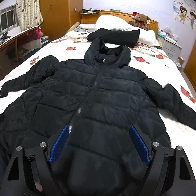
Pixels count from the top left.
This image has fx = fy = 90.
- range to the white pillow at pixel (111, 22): 92.1 cm
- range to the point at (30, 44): 87.8 cm
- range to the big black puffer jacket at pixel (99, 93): 30.9 cm
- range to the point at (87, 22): 132.5 cm
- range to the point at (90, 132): 18.2 cm
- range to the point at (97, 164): 13.1 cm
